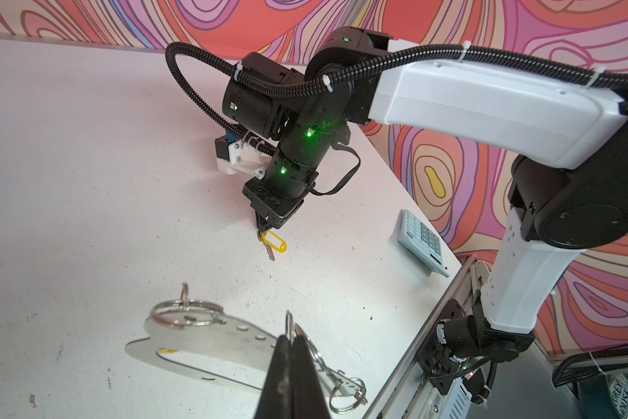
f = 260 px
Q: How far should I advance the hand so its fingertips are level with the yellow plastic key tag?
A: Around 11.8 inches to go.
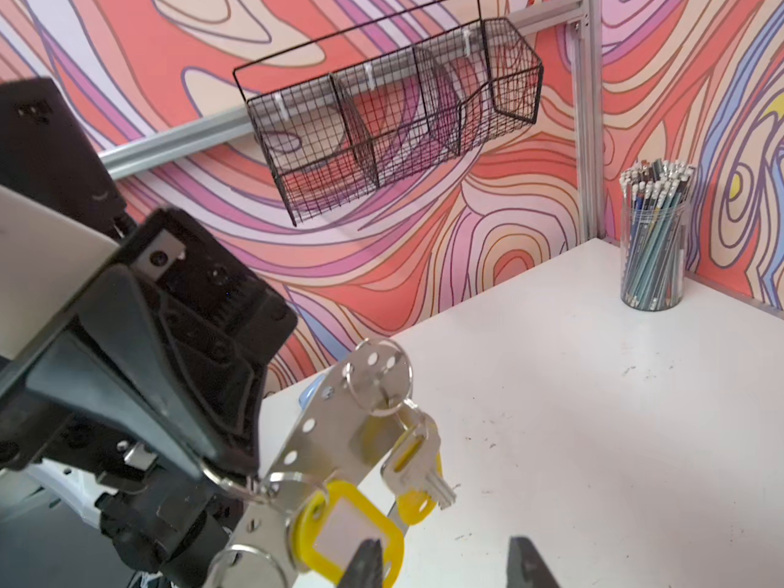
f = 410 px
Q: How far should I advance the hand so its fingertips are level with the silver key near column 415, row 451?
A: Around 1.5 inches to go.
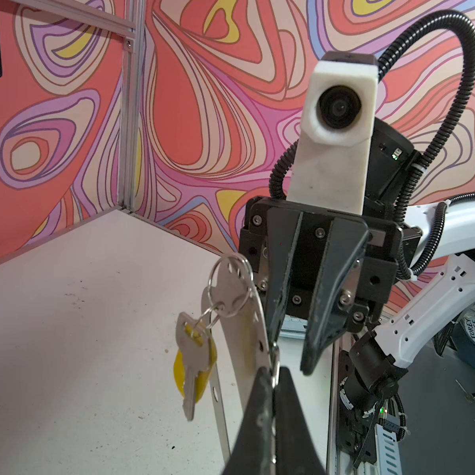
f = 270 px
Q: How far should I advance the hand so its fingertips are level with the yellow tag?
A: Around 1.3 inches to go.
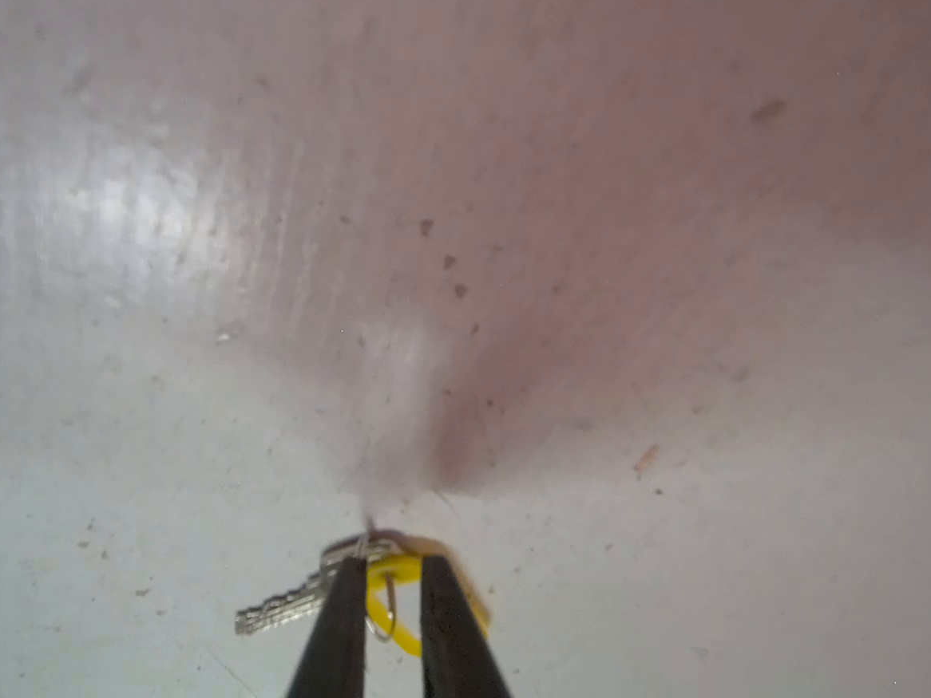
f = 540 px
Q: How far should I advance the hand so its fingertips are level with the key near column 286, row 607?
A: Around 0.8 inches to go.
